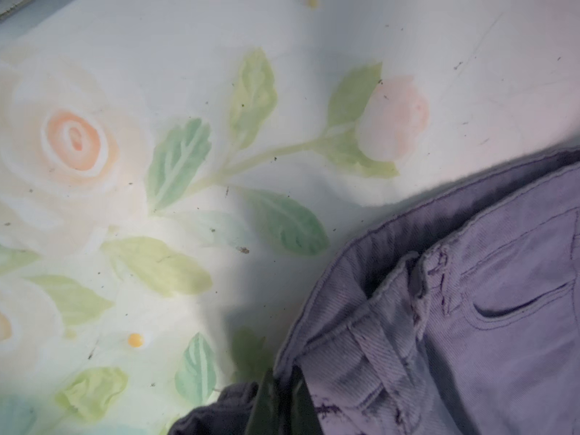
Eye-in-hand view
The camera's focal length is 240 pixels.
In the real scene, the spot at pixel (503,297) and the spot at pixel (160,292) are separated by 231 mm, point to point.
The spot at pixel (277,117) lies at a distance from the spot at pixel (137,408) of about 176 mm.
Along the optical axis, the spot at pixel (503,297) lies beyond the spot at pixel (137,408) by 42 mm.
